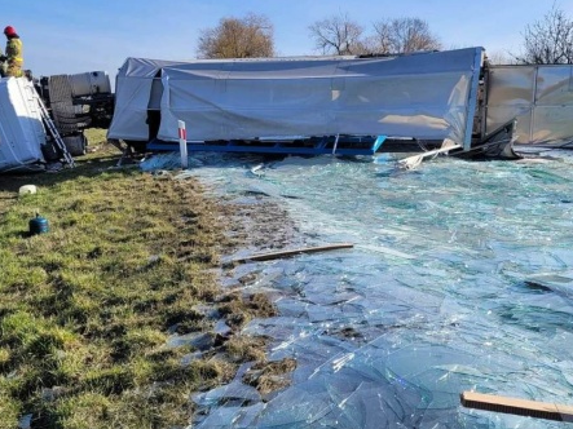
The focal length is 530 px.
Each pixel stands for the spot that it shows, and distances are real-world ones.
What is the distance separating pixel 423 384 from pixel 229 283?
2053 mm

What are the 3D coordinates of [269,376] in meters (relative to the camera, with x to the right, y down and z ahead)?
(-0.09, 0.88, 2.87)

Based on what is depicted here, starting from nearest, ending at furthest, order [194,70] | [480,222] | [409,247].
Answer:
[409,247], [480,222], [194,70]

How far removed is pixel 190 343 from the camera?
336 cm

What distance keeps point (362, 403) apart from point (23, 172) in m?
11.5

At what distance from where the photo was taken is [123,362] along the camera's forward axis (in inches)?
126

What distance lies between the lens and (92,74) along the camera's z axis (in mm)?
13678

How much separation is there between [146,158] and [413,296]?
991 cm

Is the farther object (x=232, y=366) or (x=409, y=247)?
(x=409, y=247)

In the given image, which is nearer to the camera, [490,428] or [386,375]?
[490,428]

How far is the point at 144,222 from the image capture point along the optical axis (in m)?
6.62

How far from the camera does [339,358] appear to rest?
297 cm

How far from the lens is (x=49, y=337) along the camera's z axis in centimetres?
352

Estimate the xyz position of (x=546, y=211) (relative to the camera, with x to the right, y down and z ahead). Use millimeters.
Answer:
(3221, -40, 6539)

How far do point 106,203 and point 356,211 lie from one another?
151 inches

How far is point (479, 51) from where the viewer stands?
432 inches

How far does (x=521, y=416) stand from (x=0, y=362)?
2994 millimetres

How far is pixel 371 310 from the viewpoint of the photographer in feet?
11.8

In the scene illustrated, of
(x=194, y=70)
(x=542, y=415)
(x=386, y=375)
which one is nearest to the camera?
(x=542, y=415)

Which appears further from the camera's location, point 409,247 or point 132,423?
point 409,247

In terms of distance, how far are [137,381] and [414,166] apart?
8102 mm

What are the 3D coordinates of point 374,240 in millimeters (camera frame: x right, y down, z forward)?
(879, 265, 5271)

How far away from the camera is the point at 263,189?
8481mm
